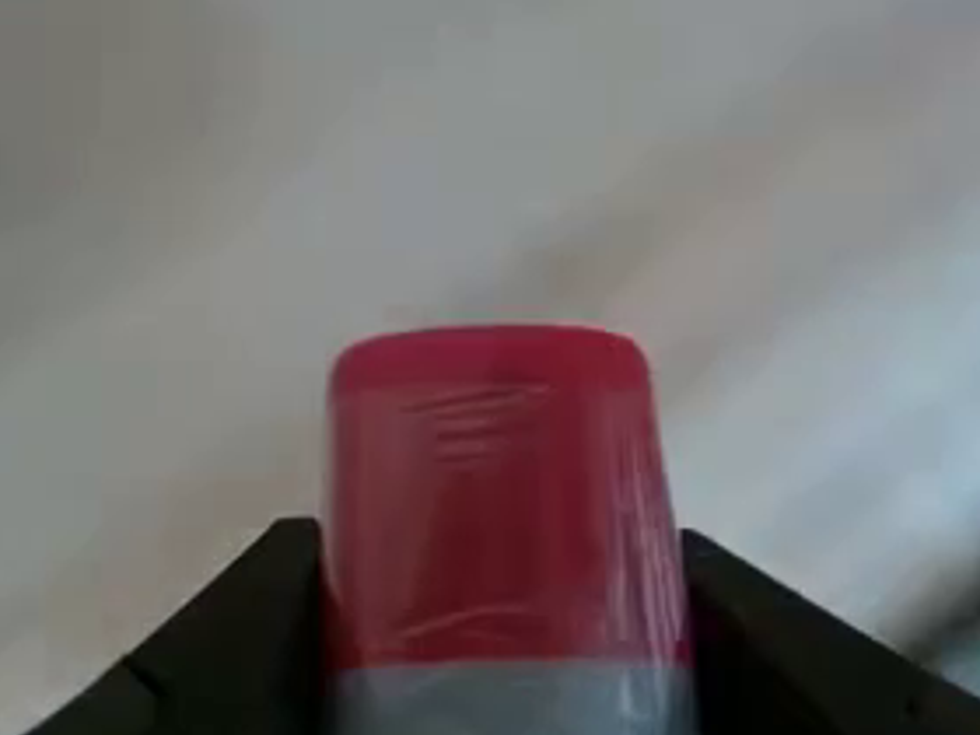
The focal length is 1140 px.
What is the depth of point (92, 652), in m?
0.190
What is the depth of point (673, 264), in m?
0.205
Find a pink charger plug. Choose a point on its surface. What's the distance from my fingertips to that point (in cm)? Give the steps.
Where the fingertips would meet: pixel (495, 576), depth ≈ 10.9 cm
Pink charger plug: pixel (505, 533), depth ≈ 8.1 cm
Ahead = object depth - fingertip depth = 8.1 - 10.9 = -2.8 cm
Right of the fingertips ≈ -0.2 cm
Down from the fingertips ≈ -0.8 cm
Distance = √(ahead² + right² + down²) = √((-2.8)² + (-0.2)² + (-0.8)²) = 2.9 cm
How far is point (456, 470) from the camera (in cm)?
8.3
